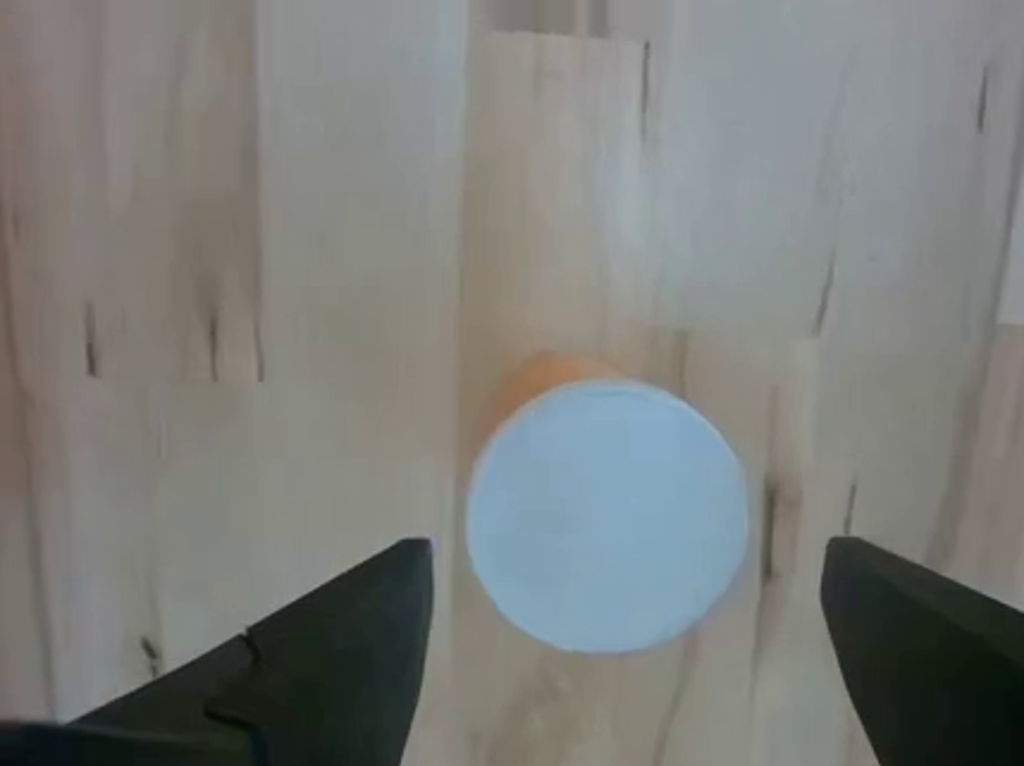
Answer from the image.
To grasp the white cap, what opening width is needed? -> 1.7 inches.
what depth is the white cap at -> 4.7 inches.
